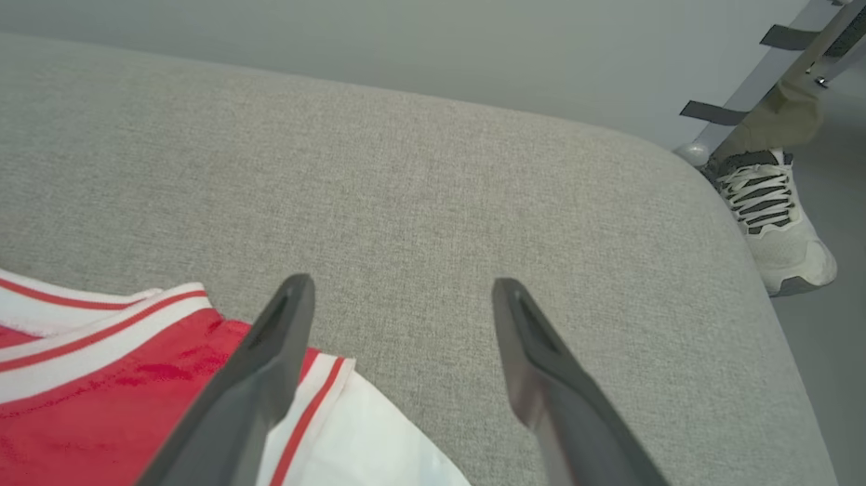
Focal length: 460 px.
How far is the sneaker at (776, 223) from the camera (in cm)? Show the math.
Actual size ≈ 20.3 cm
Endpoints: (747, 154), (804, 291)
Size in the image = √((804 - 747)² + (291 - 154)²) = 148 px
Distance = focal length × actual size / size in the image = 460 × 20.3 / 148 = 63.1 cm
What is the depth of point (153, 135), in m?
0.272
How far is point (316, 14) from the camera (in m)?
0.479
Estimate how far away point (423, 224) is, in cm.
25.4
